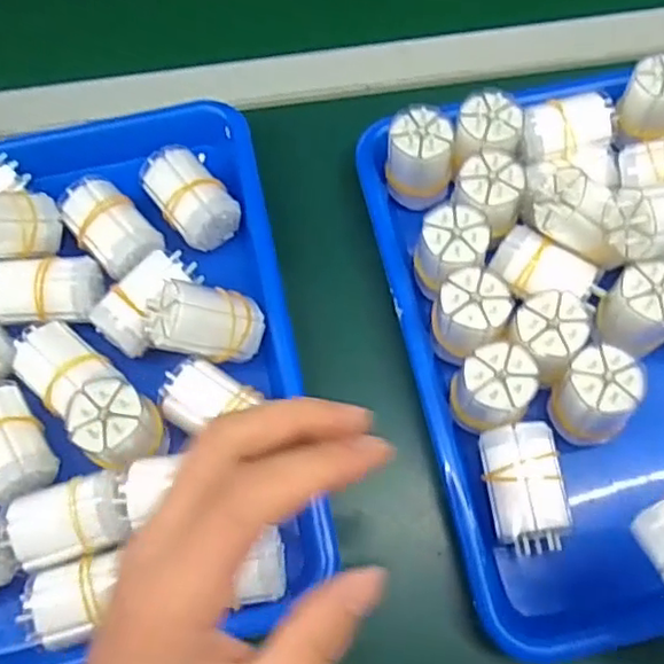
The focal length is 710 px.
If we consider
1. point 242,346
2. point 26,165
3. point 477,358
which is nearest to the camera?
point 477,358

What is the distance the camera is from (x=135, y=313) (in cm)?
40.2

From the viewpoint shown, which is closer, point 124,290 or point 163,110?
point 124,290

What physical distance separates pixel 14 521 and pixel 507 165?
12.95 inches

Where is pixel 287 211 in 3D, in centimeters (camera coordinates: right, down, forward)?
(-3.1, -8.4, 49.6)

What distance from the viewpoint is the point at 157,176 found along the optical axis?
44.6 cm

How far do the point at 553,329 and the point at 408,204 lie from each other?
15.2 centimetres

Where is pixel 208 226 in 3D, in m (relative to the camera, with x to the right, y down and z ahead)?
(-0.075, -0.064, 0.432)

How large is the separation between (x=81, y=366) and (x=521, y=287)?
24.9cm

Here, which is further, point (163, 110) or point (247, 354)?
point (163, 110)

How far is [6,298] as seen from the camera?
0.419 m

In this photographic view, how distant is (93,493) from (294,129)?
286mm

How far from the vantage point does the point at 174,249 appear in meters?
0.439

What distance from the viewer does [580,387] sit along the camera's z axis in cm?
35.3

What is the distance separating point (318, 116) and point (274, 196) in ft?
0.224

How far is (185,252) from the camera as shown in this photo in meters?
0.434

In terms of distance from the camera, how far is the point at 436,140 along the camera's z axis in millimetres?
413

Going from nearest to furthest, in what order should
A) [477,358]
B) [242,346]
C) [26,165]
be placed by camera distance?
[477,358], [242,346], [26,165]

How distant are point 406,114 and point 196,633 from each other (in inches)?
12.34

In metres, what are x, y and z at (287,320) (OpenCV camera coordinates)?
(-0.026, -0.007, 0.415)

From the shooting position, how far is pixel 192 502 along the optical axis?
0.731ft

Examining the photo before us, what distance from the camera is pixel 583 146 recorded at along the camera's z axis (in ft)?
1.456
